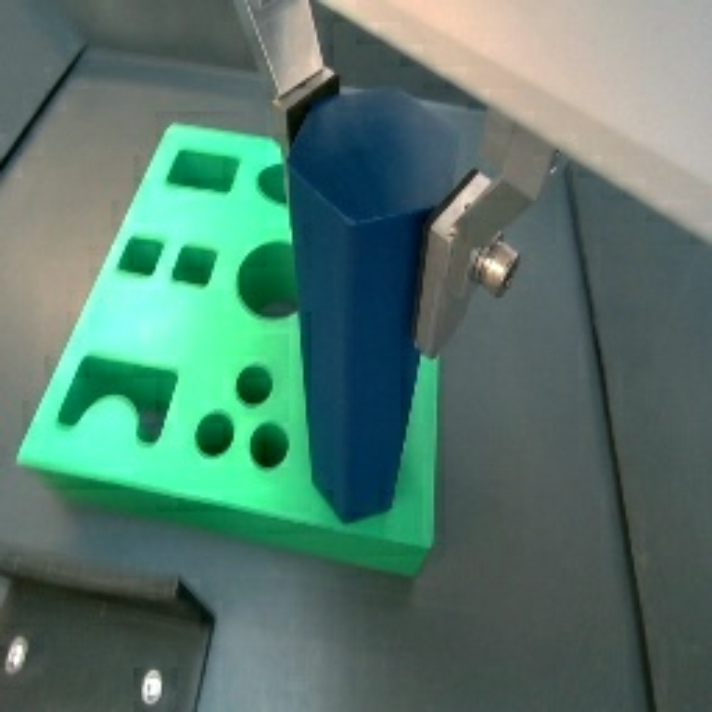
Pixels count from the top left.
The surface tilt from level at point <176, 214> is 0 deg.
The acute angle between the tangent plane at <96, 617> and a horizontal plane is 3 deg.
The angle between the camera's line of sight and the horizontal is 56 deg.
